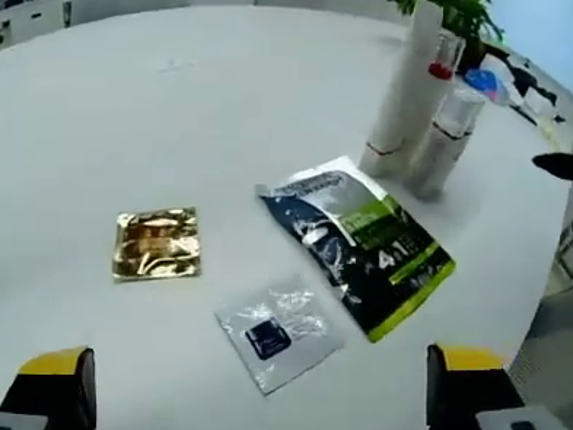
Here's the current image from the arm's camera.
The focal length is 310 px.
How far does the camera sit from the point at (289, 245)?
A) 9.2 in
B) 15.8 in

A) 9.2 in

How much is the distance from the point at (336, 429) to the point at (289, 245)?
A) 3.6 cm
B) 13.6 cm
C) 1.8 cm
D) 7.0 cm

B) 13.6 cm

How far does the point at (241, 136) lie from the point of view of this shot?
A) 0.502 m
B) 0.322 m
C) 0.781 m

B) 0.322 m

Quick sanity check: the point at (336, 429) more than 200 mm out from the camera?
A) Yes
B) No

B) No

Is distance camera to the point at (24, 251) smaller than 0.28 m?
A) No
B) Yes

B) Yes

